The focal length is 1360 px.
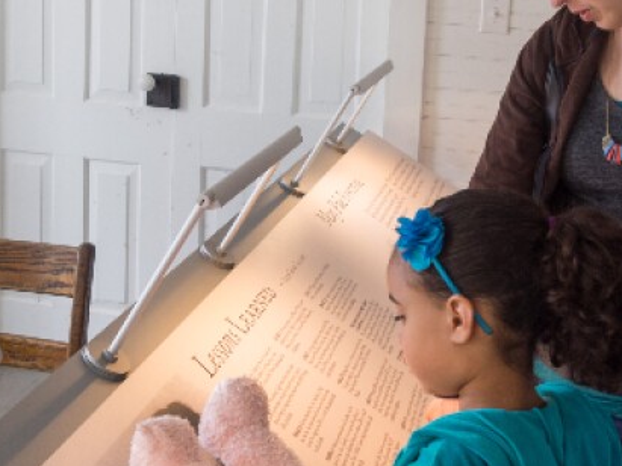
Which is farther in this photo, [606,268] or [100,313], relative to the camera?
[100,313]

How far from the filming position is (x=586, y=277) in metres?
1.21

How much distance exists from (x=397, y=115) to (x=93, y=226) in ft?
3.85

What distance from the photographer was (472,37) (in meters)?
3.97

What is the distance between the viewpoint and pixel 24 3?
455cm

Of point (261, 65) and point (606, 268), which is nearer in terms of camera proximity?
point (606, 268)

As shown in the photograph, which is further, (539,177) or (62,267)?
(62,267)

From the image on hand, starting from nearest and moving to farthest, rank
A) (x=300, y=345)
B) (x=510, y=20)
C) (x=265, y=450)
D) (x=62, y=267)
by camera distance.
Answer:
(x=265, y=450) → (x=300, y=345) → (x=62, y=267) → (x=510, y=20)

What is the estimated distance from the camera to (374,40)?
4.20 meters

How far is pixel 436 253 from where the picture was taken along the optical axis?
1.24m

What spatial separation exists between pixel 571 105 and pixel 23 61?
10.7 ft

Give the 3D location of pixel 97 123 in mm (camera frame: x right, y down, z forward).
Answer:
(-711, -366, 4535)

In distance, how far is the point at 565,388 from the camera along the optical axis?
1264 mm

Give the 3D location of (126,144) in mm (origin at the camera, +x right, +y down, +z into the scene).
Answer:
(-612, -294, 4516)

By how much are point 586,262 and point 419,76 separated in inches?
112

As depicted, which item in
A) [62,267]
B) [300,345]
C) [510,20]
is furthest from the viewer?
[510,20]

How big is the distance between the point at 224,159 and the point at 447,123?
0.78 metres

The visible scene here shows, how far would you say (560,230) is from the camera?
123cm

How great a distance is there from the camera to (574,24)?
5.52ft

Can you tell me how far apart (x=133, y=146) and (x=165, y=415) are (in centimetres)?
343

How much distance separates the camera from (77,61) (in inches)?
178

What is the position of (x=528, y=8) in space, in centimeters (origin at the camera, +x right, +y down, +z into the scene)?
(63, -64, 392)

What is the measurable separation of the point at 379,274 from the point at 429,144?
2.06 metres
